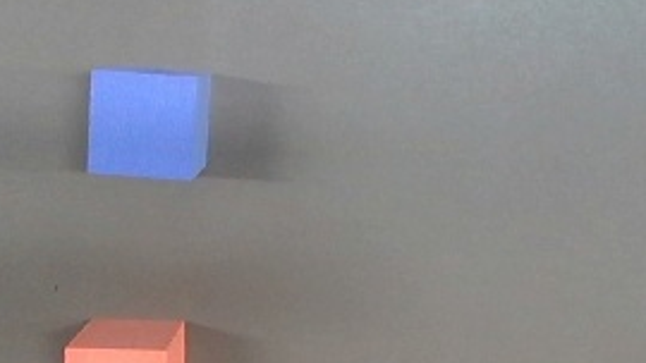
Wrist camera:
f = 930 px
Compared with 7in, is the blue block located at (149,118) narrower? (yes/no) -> Yes.
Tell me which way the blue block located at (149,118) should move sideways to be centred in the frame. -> Right.
